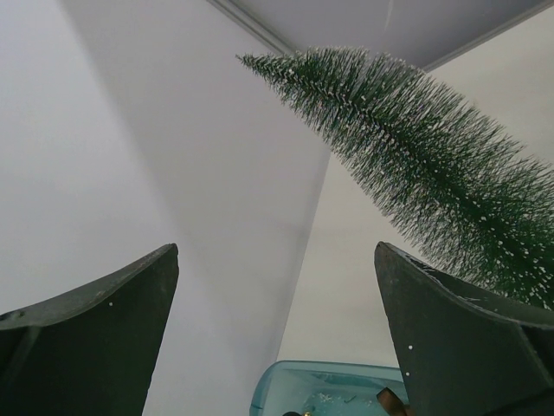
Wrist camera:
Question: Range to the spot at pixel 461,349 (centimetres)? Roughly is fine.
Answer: 8 centimetres

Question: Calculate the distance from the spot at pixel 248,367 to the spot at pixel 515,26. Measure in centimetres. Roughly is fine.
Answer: 80 centimetres

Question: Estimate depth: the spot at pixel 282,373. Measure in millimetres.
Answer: 565 millimetres

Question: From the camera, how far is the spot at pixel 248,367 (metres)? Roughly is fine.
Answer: 0.69 metres

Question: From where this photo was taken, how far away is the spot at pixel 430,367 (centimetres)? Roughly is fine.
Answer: 10 centimetres

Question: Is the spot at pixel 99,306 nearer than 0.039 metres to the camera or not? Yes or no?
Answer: No

